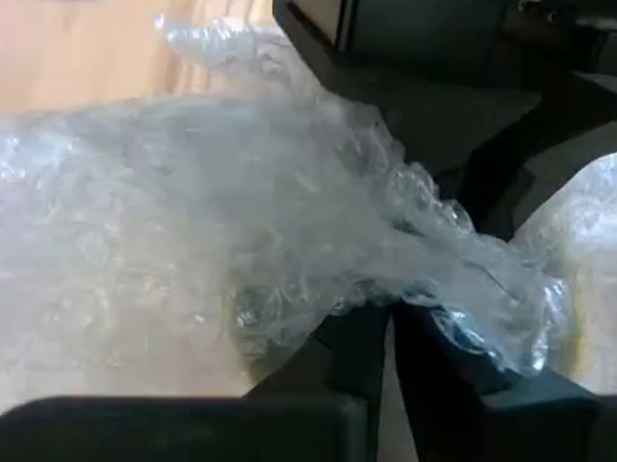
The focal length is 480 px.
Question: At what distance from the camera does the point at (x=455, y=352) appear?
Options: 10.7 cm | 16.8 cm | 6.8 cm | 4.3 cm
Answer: 6.8 cm

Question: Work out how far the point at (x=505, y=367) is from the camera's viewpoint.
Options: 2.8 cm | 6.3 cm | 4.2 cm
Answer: 6.3 cm

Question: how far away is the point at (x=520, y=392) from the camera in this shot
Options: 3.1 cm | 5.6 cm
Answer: 5.6 cm

